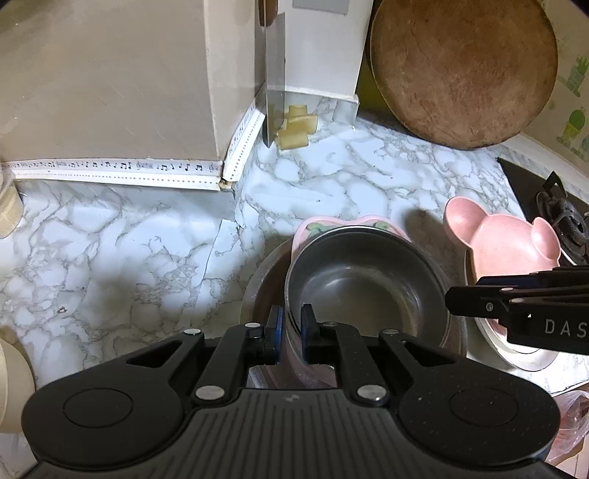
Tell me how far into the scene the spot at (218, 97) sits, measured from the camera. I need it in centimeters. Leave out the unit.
21.4
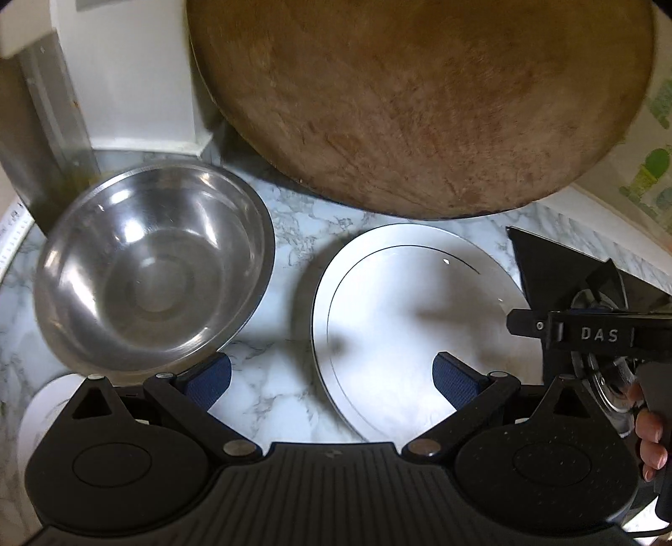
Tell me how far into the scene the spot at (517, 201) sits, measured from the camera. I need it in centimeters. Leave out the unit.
28.4
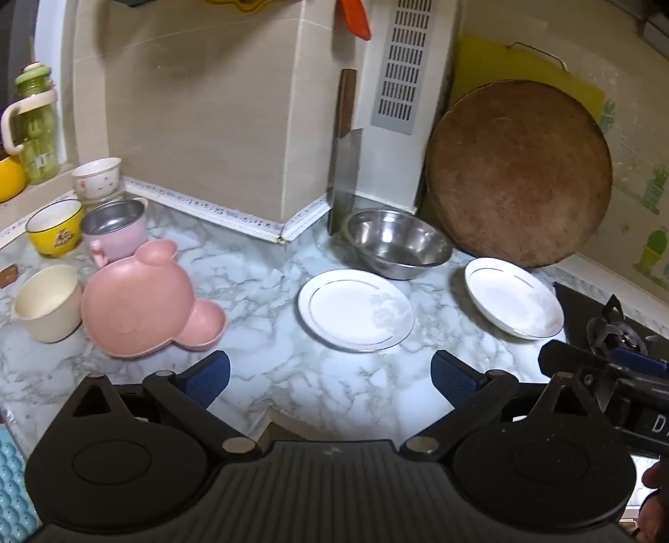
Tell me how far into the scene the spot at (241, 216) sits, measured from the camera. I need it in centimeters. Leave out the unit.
46.3
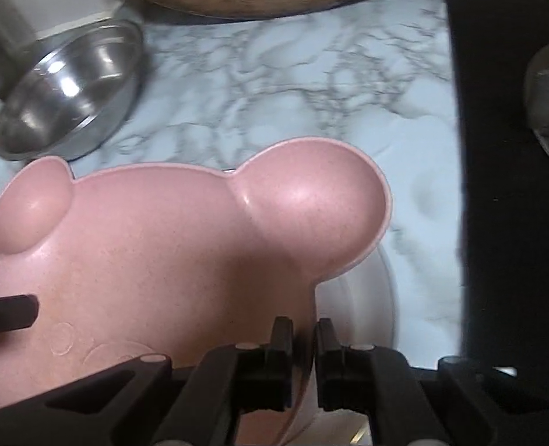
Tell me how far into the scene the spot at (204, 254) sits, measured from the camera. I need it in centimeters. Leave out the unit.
19.4
